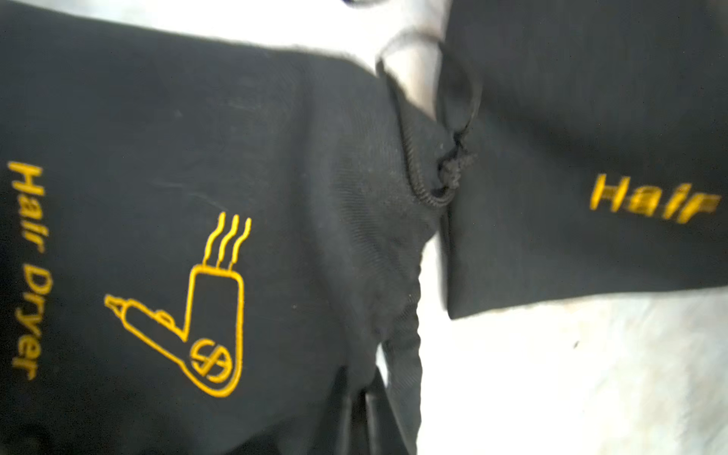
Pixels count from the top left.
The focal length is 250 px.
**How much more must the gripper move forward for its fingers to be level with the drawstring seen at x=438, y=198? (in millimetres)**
51

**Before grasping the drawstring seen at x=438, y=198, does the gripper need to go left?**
No

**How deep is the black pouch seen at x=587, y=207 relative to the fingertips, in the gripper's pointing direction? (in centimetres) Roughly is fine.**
4

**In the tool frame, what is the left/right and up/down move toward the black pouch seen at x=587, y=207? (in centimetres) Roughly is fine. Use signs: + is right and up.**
[10, 5]

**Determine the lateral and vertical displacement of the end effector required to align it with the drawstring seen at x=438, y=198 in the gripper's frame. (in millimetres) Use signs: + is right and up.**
[37, 47]

